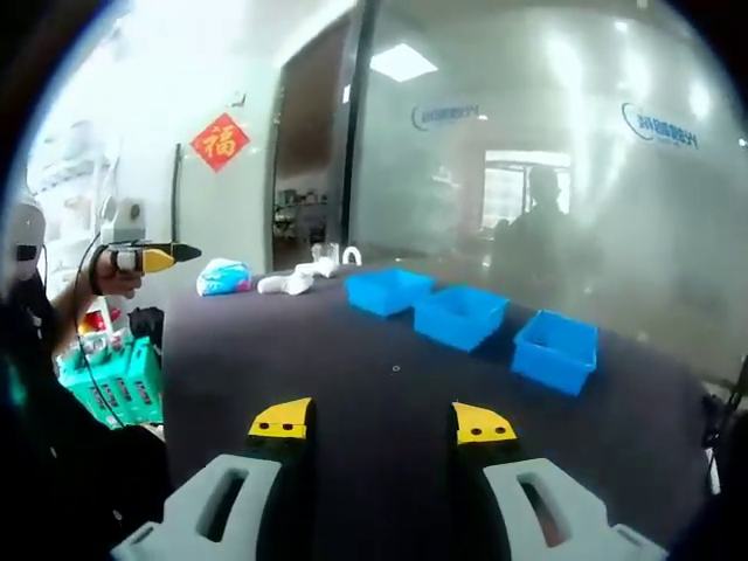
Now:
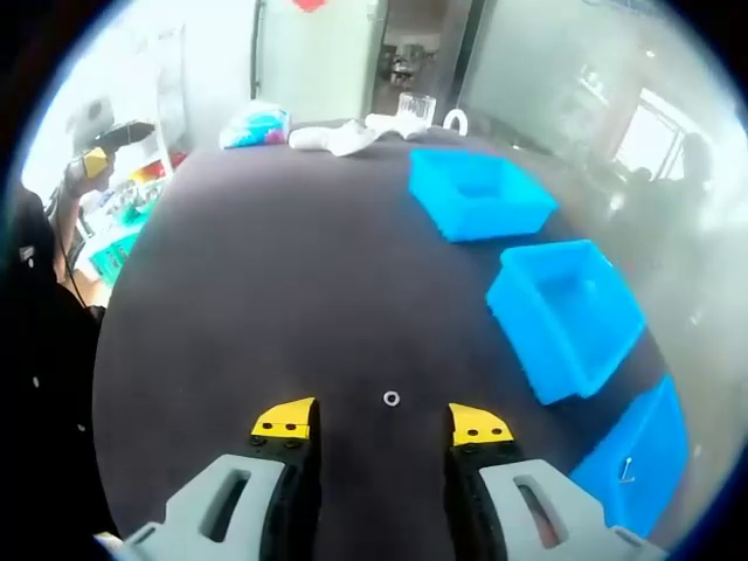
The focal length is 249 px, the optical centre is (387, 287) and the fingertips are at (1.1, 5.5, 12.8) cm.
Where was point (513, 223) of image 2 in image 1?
[413, 294]
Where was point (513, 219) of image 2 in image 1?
[412, 291]
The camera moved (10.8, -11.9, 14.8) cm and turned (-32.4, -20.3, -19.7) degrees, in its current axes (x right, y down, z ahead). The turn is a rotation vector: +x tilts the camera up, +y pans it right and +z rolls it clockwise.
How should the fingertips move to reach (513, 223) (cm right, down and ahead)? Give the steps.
Same point in image 1: (413, 294)
Lens distortion: too large to triangulate
Depth by eye ≈ 24.8 cm
Right of the camera ≈ 14.2 cm
Down from the camera ≈ -7.2 cm
From the fingertips = (right, down, depth) − fingertips = (14.2, -7.2, 24.8) − (1.1, 5.5, 12.8) = (13.1, -12.7, 12.0) cm
Would closing now pinch that exact spot? no
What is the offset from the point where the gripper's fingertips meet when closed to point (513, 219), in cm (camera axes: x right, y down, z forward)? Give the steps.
Same point in image 1: (412, 291)
Lens distortion: too large to triangulate
Depth by eye ≈ 24.2 cm
Right of the camera ≈ 14.0 cm
Down from the camera ≈ -7.6 cm
From the fingertips = (right, down, depth) − fingertips = (14.0, -7.6, 24.2) − (1.1, 5.5, 12.8) = (12.9, -13.1, 11.4) cm
Would closing now pinch that exact spot? no
